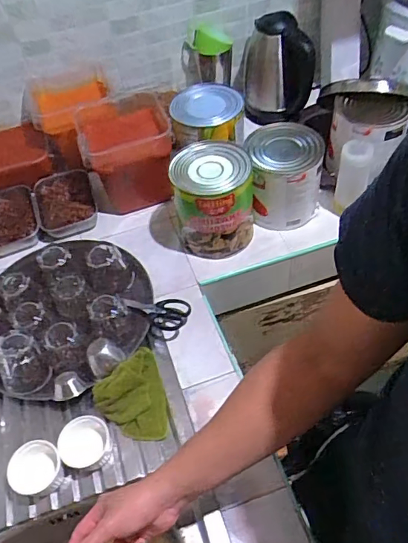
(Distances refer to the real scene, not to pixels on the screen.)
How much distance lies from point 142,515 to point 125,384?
230 mm

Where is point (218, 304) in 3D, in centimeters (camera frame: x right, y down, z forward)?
(3.0, 7.1, 97.1)

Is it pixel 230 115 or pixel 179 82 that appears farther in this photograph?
pixel 179 82

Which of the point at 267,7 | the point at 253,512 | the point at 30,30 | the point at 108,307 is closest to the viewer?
the point at 253,512

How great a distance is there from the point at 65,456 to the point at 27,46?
86.8 centimetres

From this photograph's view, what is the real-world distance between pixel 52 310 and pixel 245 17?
83.6 cm

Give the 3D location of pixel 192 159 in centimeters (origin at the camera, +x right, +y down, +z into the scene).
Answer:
(-2.1, -20.9, 87.5)

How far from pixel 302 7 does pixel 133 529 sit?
1.214 meters

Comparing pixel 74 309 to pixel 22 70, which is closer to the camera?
pixel 74 309

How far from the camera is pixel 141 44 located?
113.4 cm

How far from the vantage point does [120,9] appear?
1.051 meters

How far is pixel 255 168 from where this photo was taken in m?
0.872

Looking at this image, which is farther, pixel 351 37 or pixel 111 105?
pixel 351 37

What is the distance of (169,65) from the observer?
118.9 cm

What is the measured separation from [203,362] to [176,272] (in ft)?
0.692

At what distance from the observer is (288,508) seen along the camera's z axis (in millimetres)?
651

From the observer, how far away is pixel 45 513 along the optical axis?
68.2 cm

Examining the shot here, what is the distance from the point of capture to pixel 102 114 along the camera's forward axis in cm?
101.0

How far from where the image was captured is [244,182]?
0.825 meters

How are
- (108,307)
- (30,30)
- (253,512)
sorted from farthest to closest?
(30,30) → (108,307) → (253,512)

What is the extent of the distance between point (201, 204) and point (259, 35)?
0.488 metres

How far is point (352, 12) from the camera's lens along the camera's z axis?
114.7 cm

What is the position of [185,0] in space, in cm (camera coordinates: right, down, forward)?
(-4.2, -62.0, 108.8)
